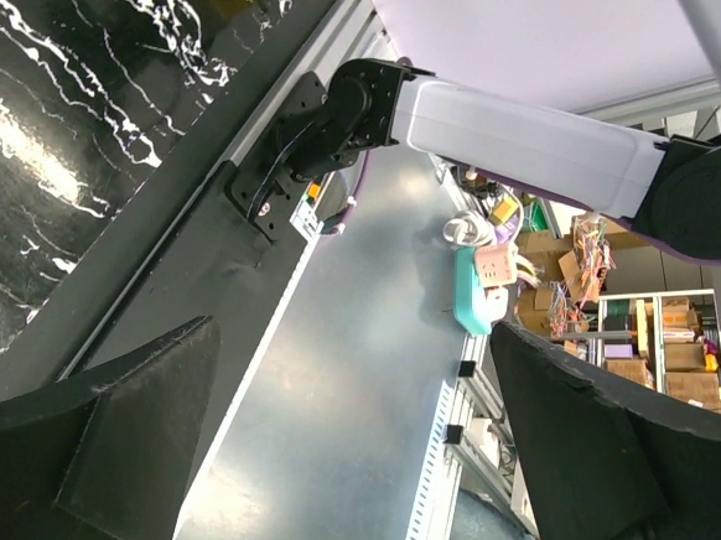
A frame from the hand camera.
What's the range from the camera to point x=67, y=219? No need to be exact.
About 31 centimeters from the camera.
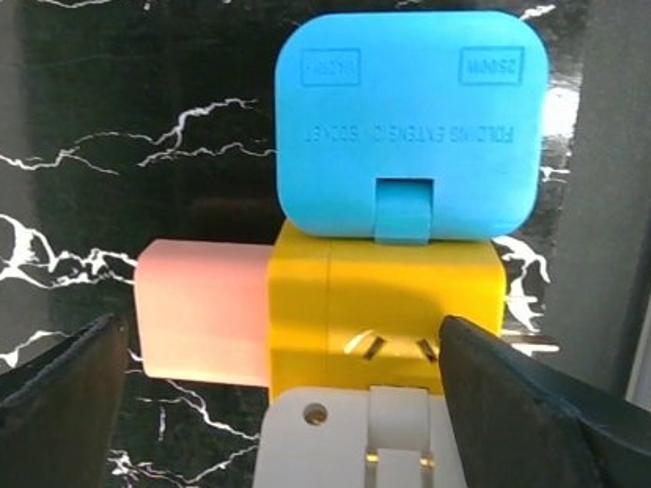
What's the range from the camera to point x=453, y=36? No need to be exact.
About 14 centimeters from the camera.
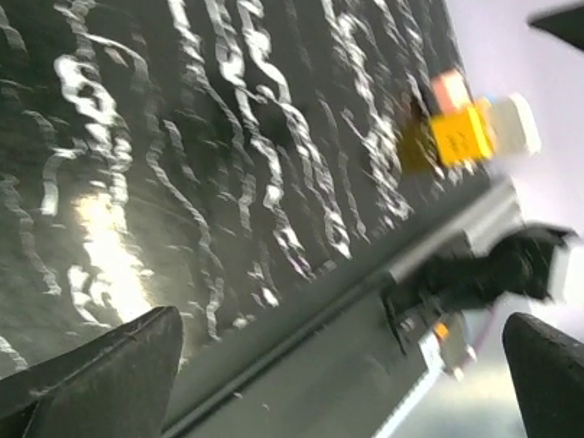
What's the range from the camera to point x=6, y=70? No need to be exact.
About 33 centimeters from the camera.
